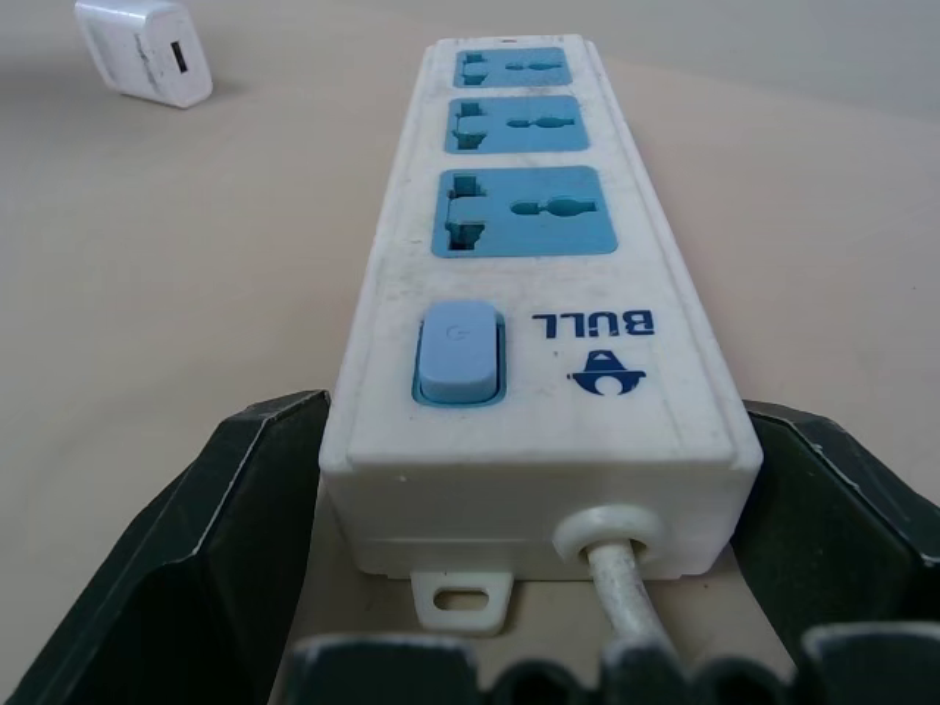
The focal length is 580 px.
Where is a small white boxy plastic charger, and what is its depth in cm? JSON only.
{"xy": [144, 47], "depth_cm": 23.5}
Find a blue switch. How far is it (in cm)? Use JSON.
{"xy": [458, 356], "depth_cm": 7.6}
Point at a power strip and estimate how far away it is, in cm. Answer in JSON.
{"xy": [536, 404], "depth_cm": 7.4}
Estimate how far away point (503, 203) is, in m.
0.110
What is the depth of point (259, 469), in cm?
7.1
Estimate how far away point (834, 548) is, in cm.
6.6
